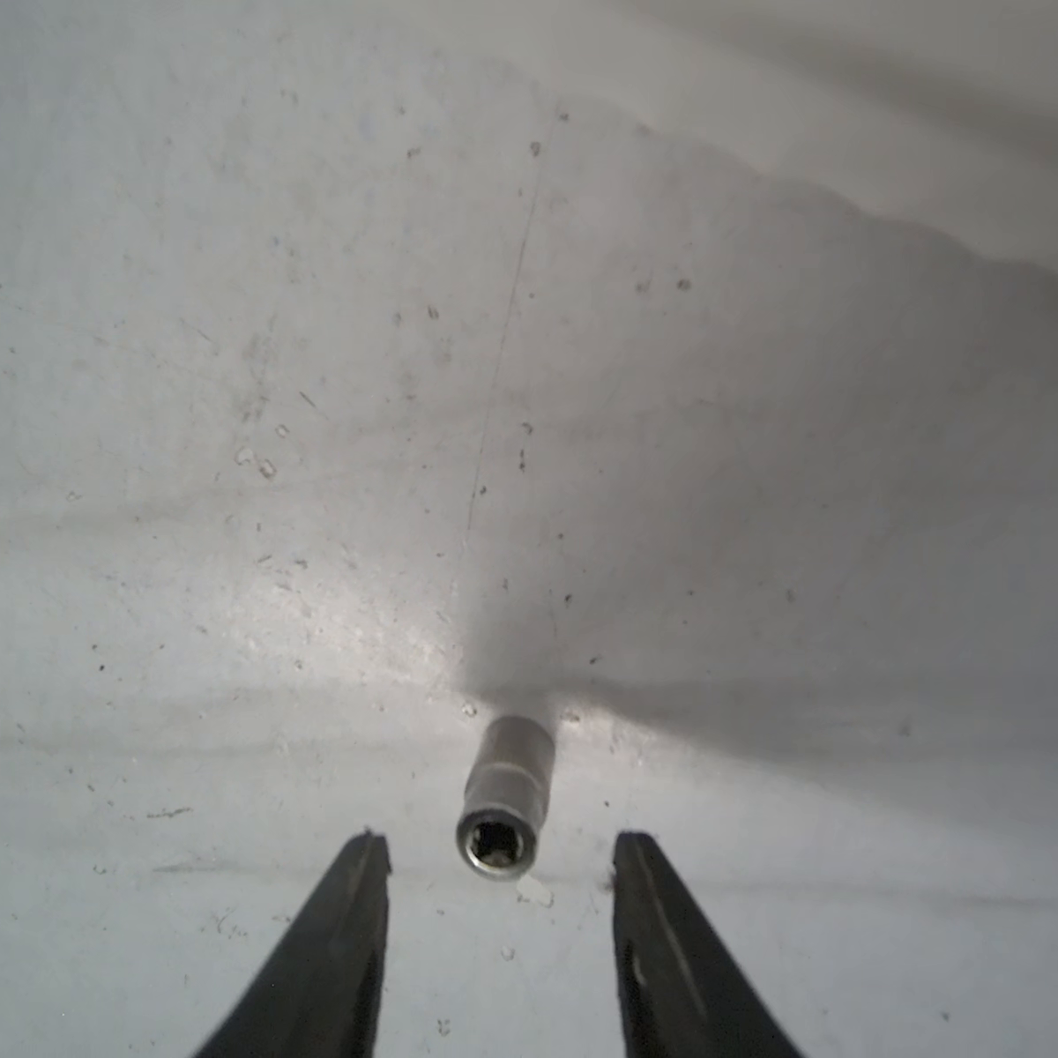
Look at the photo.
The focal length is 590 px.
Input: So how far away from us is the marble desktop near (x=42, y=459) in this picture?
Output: Estimated at 125 millimetres.
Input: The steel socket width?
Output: Something like 15 millimetres.
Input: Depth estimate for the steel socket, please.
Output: That's 100 millimetres.
